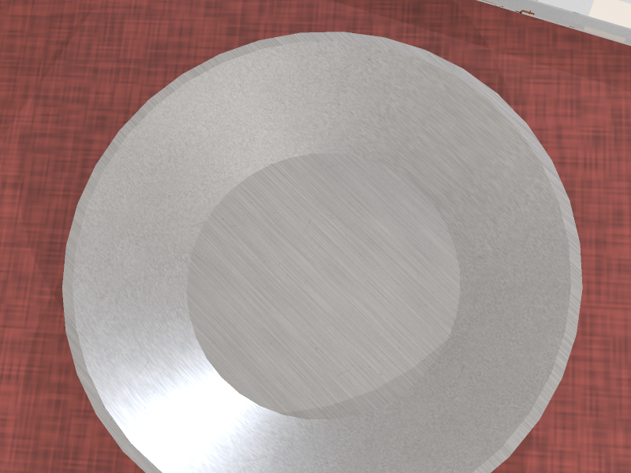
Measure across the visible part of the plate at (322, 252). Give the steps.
Actual size ≈ 14.3 cm
Edges: (65, 252), (580, 252)
Apparent size = 580 - 65 = 515 px
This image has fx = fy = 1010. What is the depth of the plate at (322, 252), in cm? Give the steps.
Distance = focal length × actual size / apparent size = 1010 × 14.3 / 515 = 28.0 cm
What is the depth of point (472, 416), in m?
0.272
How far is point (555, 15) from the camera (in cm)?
31.7
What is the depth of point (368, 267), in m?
0.297
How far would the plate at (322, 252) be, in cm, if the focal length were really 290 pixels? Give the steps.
Distance = focal length × actual size / apparent size = 290 × 14.3 / 515 = 8.1 cm
